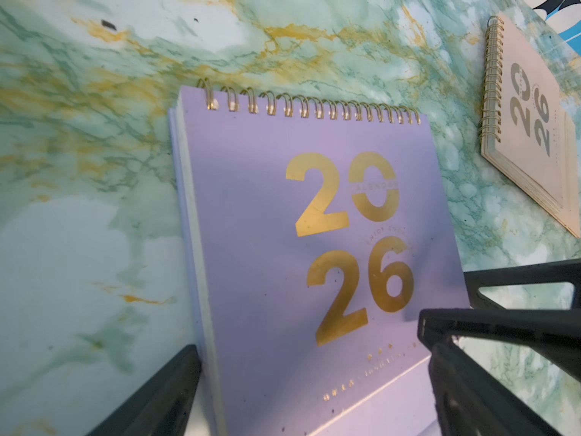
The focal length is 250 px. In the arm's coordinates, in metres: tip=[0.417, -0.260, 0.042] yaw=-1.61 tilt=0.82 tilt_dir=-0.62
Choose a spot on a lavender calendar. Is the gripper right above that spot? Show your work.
Lavender calendar: pixel (319, 234)
Where the gripper would land: (293, 348)
Gap right in the picture ≈ 0.012 m
Gap up in the picture ≈ 0.045 m
Picture right, in the arm's axes = (cos(yaw), sin(yaw)) = (cos(-1.61), sin(-1.61)) = (-0.039, -0.999)
Picture up, in the arm's axes = (-sin(yaw), cos(yaw)) = (0.999, -0.039)
Move = gap right × picture right + gap up × picture up = 0.012 × (-0.039, -0.999) + 0.045 × (0.999, -0.039) = (0.044, -0.014) m
Goal = tip + move = (0.417, -0.260) + (0.044, -0.014) = (0.461, -0.274) m
Distance to move = √(0.044² + (-0.014)²) = 0.046 m
Lined up (within 0.02 m)? 0.046 ≥ 0.02, so no
